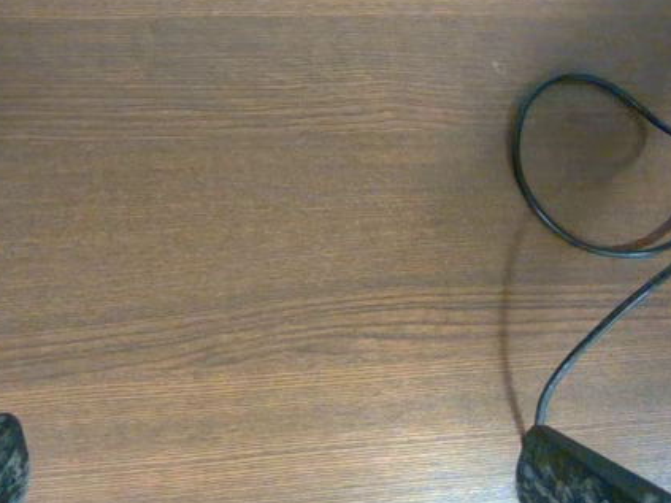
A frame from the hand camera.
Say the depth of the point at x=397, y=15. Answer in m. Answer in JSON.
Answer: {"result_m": 0.447}
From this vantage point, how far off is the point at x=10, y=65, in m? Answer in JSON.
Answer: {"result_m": 0.369}
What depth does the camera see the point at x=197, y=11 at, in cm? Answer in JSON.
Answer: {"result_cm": 41.1}
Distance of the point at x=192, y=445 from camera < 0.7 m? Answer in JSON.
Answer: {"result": true}
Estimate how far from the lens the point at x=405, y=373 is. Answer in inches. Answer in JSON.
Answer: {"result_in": 14.6}
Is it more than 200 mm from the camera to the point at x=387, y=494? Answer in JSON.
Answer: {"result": true}
